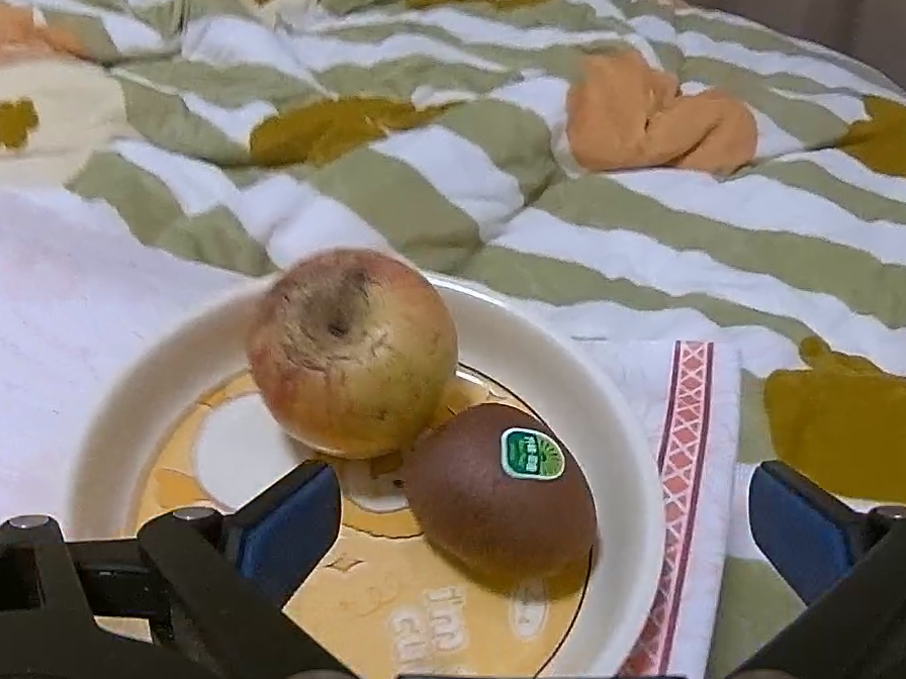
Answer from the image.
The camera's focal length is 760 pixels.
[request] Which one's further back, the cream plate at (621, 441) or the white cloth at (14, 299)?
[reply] white cloth
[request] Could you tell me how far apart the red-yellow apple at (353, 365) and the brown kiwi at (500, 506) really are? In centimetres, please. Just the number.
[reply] 6.4
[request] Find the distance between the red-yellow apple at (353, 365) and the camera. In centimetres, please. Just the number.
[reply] 23.4
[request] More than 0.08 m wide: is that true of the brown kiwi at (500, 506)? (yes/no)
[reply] No
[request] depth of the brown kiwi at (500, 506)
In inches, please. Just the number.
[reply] 8.8
